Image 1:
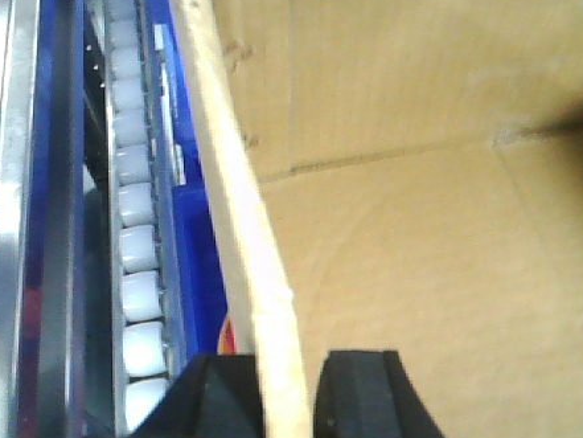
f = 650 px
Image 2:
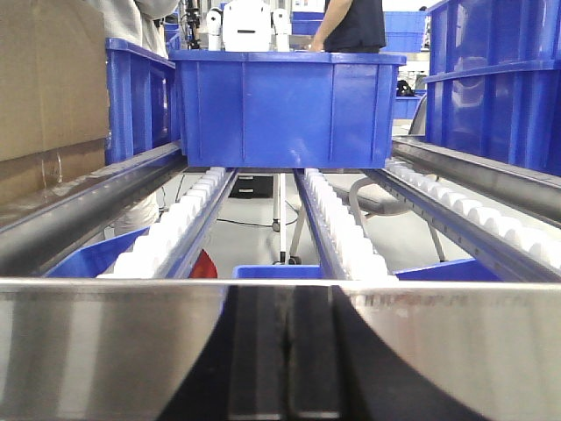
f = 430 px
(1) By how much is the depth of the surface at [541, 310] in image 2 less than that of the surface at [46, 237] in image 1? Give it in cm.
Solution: 21.6
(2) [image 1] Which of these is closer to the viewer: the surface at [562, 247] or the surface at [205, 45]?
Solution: surface at [205, 45]
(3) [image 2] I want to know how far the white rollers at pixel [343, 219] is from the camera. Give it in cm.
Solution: 41.4
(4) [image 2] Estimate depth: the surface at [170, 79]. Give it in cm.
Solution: 89.3
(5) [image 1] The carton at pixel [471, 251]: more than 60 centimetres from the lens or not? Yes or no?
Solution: No.
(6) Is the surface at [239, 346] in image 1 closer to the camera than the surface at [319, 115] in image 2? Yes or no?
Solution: Yes.
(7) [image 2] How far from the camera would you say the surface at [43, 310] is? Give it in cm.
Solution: 17.6
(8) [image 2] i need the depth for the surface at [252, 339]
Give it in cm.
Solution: 8.4
